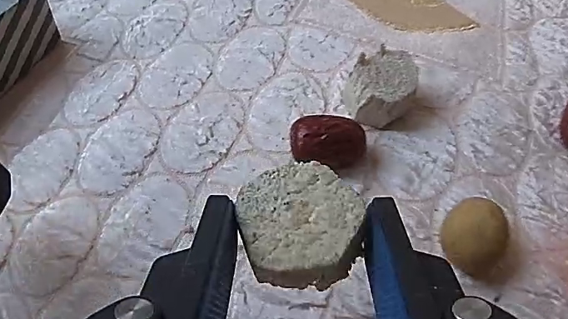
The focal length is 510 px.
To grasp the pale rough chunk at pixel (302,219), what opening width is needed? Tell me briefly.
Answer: Best guess: 2.8cm.
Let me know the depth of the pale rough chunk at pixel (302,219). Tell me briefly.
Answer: 11.4cm from the camera.
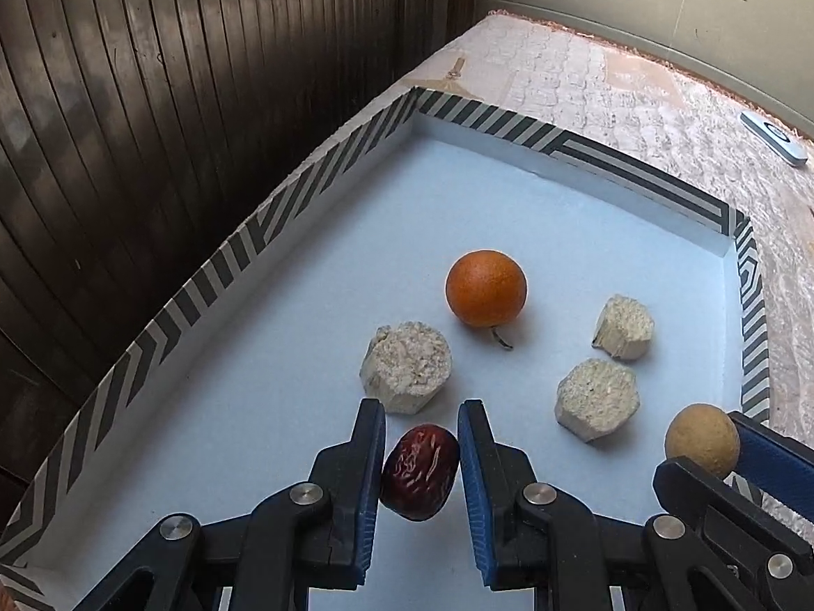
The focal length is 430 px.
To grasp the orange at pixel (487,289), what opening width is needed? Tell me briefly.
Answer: Best guess: 3.2cm.
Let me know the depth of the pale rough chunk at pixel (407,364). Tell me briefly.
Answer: 14.9cm from the camera.
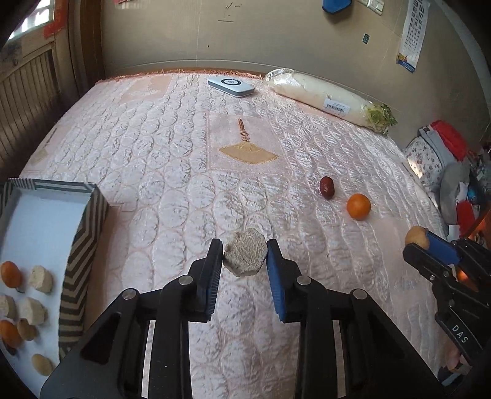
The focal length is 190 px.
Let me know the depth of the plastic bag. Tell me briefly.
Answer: 32.7cm from the camera.
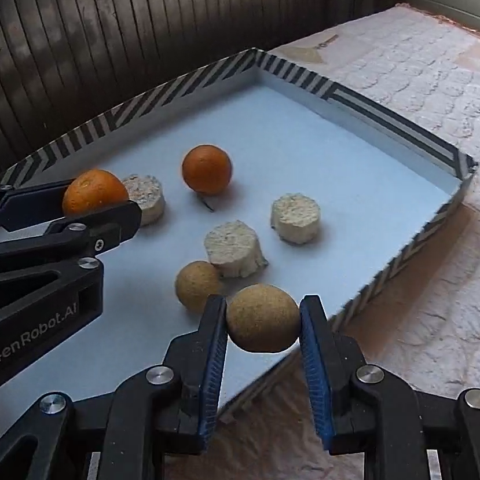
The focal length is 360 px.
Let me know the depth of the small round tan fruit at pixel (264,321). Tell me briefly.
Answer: 10.9cm from the camera.
